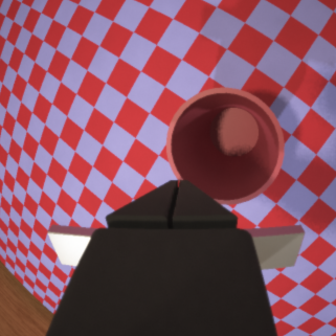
the cup horizontal side vs hand: right
forward fingertip travel left to the cup (metres): 0.074
